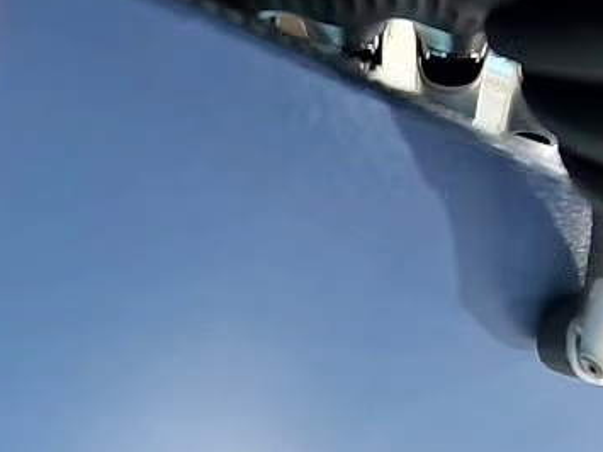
Along the viewing direction, how far away is the point at (104, 136)?
Options: 6.8 cm | 2.9 cm | 4.4 cm
6.8 cm
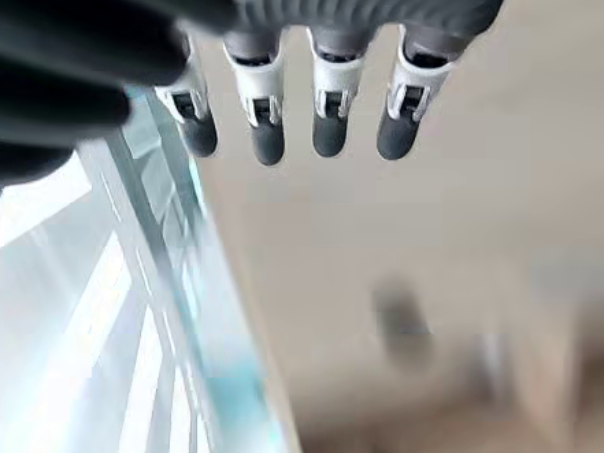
Along the viewing direction, how far away is the point at (210, 52)?
Options: 23.6 cm | 33.8 cm
33.8 cm
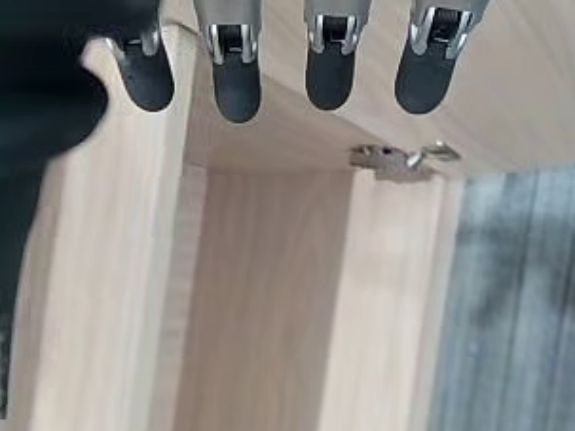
Along the viewing direction, how far away is the point at (101, 93)?
Options: 20.1 cm | 11.9 cm | 7.0 cm | 4.2 cm
7.0 cm
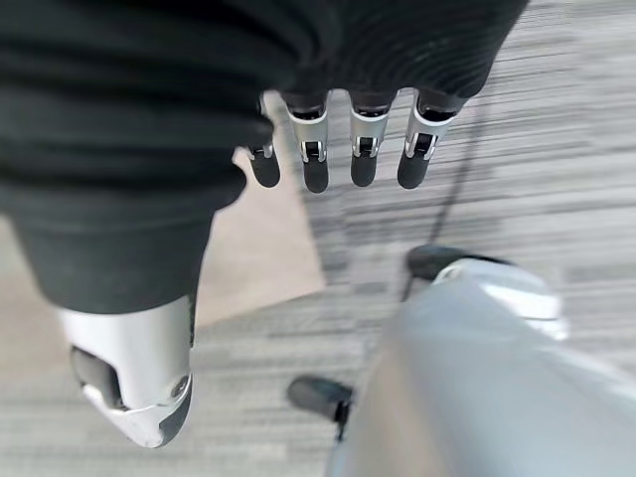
Along the viewing direction, how far away is the point at (547, 434)?
Options: 5.6 cm | 10.5 cm
10.5 cm
